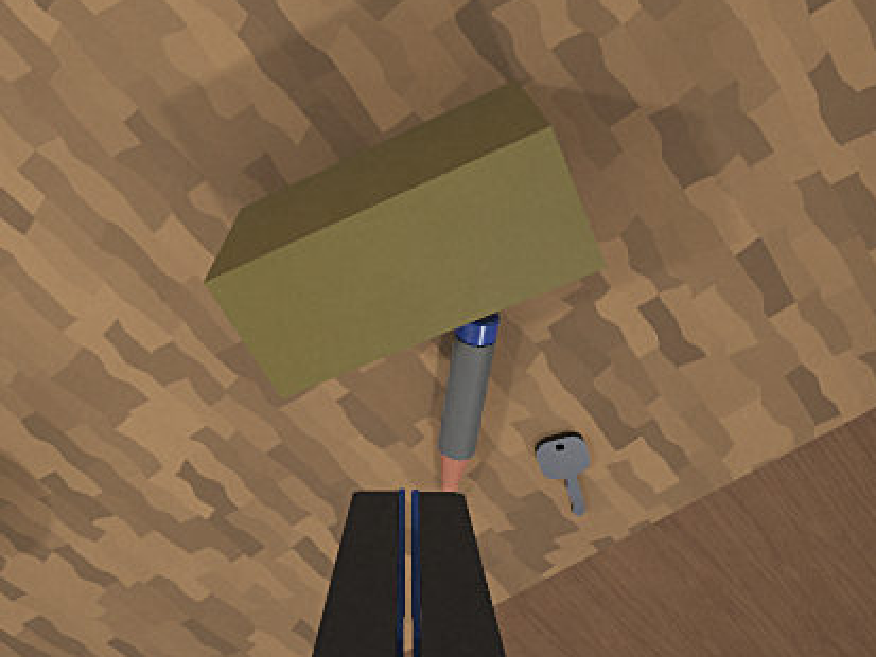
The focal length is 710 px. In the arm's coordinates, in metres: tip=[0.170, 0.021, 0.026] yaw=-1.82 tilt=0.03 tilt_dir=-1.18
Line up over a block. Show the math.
Block: at (404, 242)
Spot straight below the gripper: (400, 239)
Error right in the picture: about 0.001 m
Error up in the picture: about -0.001 m
Picture right, in the arm's axes = (cos(yaw), sin(yaw)) = (cos(-1.82), sin(-1.82)) = (-0.247, -0.969)
Picture up, in the arm's axes = (-sin(yaw), cos(yaw)) = (0.969, -0.247)
Move = error right * picture right + error up * picture up = 0.001 * (-0.247, -0.969) + (-0.001) * (0.969, -0.247) = (-0.001, -0.001) m
Target = tip + move = (0.170, 0.021) + (-0.001, -0.001) = (0.169, 0.020) m
Distance to move = sqrt((-0.001)^2 + (-0.001)^2) = 0.001 m
Already lined up (within 0.02 m)? 0.001 < 0.02, so yes
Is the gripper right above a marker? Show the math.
Marker: at (465, 397)
Spot straight below the gripper: (400, 239)
Error right in the picture: about 0.027 m
Error up in the picture: about -0.087 m
Picture right, in the arm's axes = (cos(yaw), sin(yaw)) = (cos(-1.82), sin(-1.82)) = (-0.247, -0.969)
Picture up, in the arm's axes = (-sin(yaw), cos(yaw)) = (0.969, -0.247)
Move = error right * picture right + error up * picture up = 0.027 * (-0.247, -0.969) + (-0.087) * (0.969, -0.247) = (-0.091, -0.005) m
Target = tip + move = (0.170, 0.021) + (-0.091, -0.005) = (0.079, 0.016) m
Distance to move = sqrt((-0.091)^2 + (-0.005)^2) = 0.091 m
Lined up (within 0.02 m)? 0.091 >= 0.02, so no
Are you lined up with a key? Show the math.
Key: at (565, 463)
Spot straight below the gripper: (400, 239)
Error right in the picture: about 0.075 m
Error up in the picture: about -0.132 m
Picture right, in the arm's axes = (cos(yaw), sin(yaw)) = (cos(-1.82), sin(-1.82)) = (-0.247, -0.969)
Picture up, in the arm's axes = (-sin(yaw), cos(yaw)) = (0.969, -0.247)
Move = error right * picture right + error up * picture up = 0.075 * (-0.247, -0.969) + (-0.132) * (0.969, -0.247) = (-0.146, -0.040) m
Target = tip + move = (0.170, 0.021) + (-0.146, -0.040) = (0.024, -0.019) m
Distance to move = sqrt((-0.146)^2 + (-0.040)^2) = 0.151 m
Lined up (within 0.02 m)? 0.151 >= 0.02, so no
